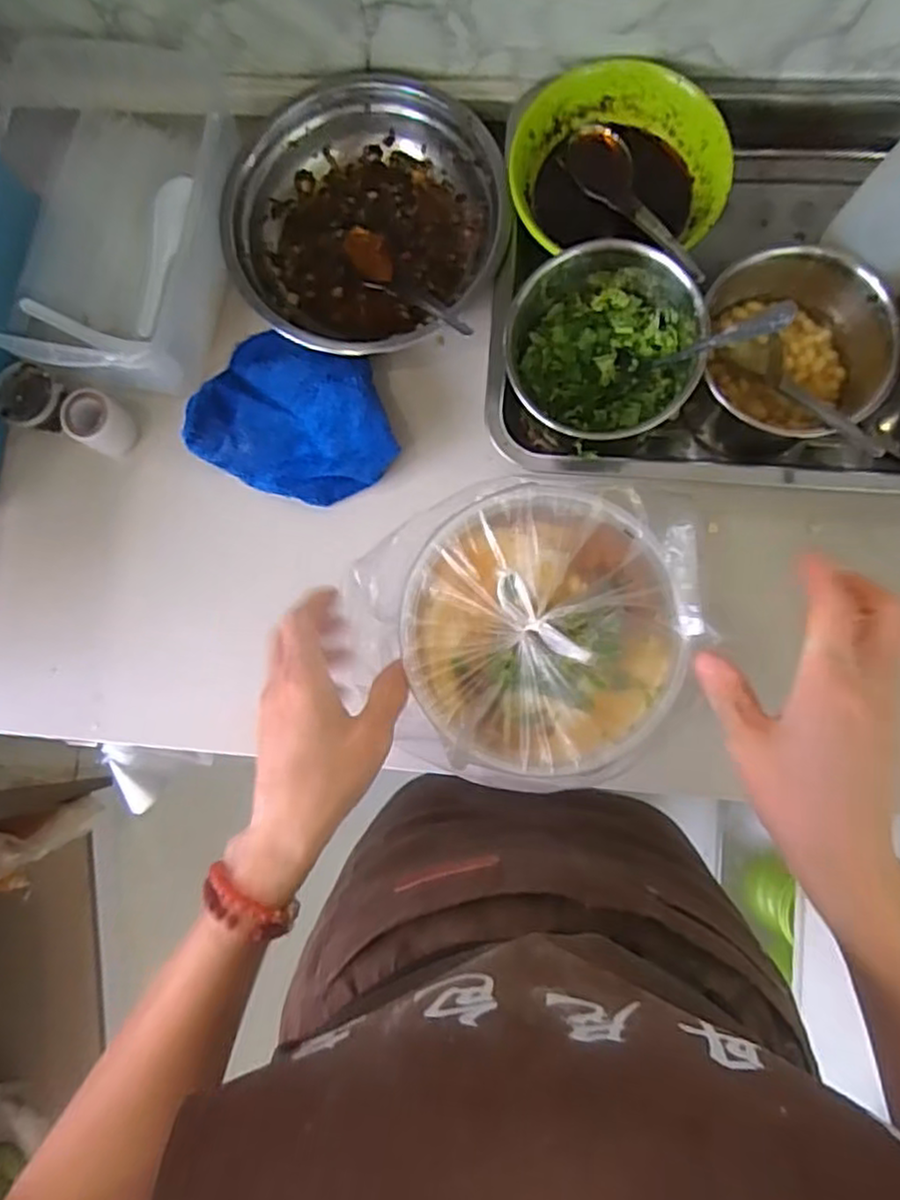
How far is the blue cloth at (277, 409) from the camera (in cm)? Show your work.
Opposite edges: (196, 392), (398, 456)
Physical size ≈ 15.3 cm
Size in pixels = √((398 - 196)² + (456 - 392)²) = 212 px
Focal length ≈ 710 px
Distance = focal length × physical size / size in pixels = 710 × 15.3 / 212 = 51.2 cm
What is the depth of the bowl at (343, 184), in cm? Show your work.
Opposite edges: (220, 213), (507, 213)
Physical size ≈ 20.9 cm
Size in pixels = 507 - 220 = 287 px
Distance = focal length × physical size / size in pixels = 710 × 20.9 / 287 = 51.7 cm
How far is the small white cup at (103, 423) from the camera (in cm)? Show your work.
Opposite edges: (61, 402), (137, 442)
Physical size ≈ 6.2 cm
Size in pixels = √((137 - 61)² + (442 - 402)²) = 86 px
Distance = focal length × physical size / size in pixels = 710 × 6.2 / 86 = 51.2 cm
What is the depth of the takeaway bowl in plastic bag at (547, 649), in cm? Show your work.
Opposite edges: (343, 630), (712, 633)
Physical size ≈ 20.2 cm
Size in pixels = √((712 - 343)² + (633 - 630)²) = 369 px
Distance = focal length × physical size / size in pixels = 710 × 20.2 / 369 = 38.9 cm
